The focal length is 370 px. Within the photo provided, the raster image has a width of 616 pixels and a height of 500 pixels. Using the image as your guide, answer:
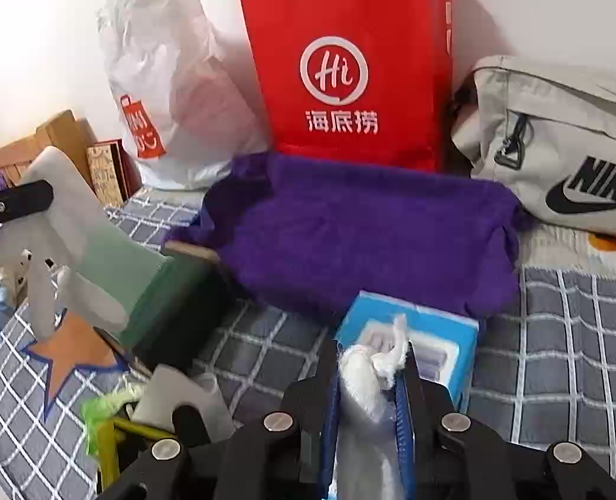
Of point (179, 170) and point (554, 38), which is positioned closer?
point (554, 38)

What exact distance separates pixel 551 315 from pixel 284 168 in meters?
0.375

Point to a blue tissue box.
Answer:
(407,330)

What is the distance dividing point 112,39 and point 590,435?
657mm

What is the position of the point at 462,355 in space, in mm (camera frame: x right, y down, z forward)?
(95, 66, 205)

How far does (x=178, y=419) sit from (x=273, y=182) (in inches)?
14.08

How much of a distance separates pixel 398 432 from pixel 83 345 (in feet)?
1.307

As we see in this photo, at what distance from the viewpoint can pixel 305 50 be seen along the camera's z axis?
1.252ft

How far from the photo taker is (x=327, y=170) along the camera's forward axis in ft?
1.523

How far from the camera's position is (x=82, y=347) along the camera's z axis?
0.350 meters

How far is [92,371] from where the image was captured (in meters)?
0.323

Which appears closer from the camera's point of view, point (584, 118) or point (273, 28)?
point (584, 118)

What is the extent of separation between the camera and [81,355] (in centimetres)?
34.2

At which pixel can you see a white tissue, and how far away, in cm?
[368, 371], 10.6 cm

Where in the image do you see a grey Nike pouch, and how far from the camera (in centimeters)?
[596, 152], 27.6 centimeters

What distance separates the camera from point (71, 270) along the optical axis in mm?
192

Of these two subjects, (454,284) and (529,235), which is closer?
(454,284)

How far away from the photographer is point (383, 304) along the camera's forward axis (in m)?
0.248

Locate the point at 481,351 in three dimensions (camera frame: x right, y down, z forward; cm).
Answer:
(13.7, 8.2, 26.0)

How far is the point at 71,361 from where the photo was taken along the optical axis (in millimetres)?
337
